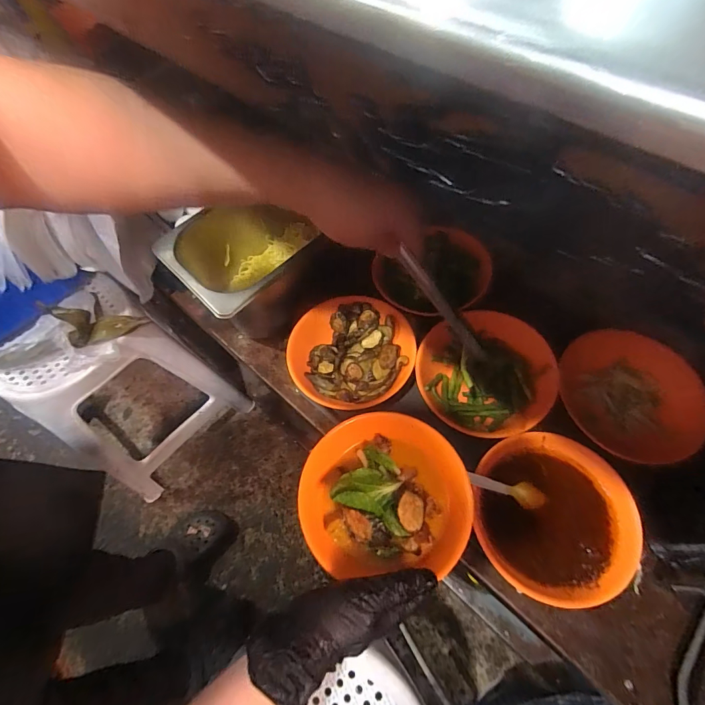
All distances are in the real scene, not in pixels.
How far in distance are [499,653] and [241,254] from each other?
94.7 cm

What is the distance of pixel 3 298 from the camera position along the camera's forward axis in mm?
668

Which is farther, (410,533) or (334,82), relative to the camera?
(410,533)

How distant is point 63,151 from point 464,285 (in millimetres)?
505

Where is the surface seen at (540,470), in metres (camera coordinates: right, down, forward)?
(0.223, 0.140, 0.465)

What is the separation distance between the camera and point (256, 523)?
972 mm

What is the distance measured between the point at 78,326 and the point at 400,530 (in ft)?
2.166

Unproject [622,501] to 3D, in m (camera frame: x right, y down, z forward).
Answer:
(0.299, 0.165, 0.436)

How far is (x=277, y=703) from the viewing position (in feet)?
0.863

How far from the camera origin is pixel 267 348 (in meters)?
0.611

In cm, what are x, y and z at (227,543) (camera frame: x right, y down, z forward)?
(-30.4, 46.5, 95.9)

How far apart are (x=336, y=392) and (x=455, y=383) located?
167 mm

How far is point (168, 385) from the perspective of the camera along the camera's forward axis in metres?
1.167

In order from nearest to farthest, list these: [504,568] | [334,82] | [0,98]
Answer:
[334,82], [0,98], [504,568]

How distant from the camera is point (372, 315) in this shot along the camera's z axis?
1.871 ft

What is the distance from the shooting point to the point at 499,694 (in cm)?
78.6

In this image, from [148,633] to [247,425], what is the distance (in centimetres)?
50.4

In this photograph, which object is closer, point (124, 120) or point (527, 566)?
point (124, 120)

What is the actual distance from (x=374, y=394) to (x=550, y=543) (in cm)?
26.2

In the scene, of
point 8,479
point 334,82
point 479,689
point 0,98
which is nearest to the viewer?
point 334,82

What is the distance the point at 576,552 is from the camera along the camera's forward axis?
16.82 inches

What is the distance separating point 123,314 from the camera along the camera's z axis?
72.4cm
